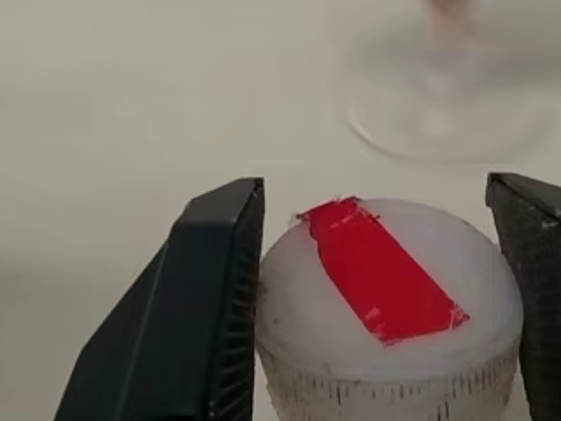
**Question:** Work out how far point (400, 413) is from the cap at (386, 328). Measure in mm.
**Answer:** 9 millimeters

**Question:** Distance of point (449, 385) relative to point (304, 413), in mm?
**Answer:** 18 millimeters

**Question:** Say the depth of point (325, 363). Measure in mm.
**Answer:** 80 millimeters

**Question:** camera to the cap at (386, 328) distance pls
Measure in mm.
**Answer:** 81 millimeters

